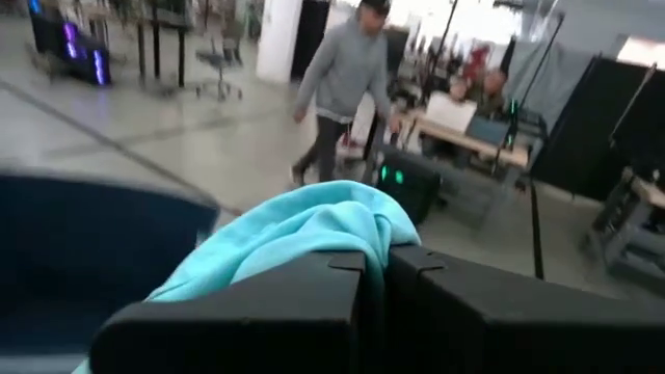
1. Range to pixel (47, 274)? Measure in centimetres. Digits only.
60.8
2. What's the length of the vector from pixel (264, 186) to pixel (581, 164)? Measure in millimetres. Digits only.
3876
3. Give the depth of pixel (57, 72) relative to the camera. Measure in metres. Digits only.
4.338
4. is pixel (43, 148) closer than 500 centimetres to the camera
Yes
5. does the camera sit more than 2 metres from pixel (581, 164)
Yes
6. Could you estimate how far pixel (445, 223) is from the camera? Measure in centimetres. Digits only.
315.3
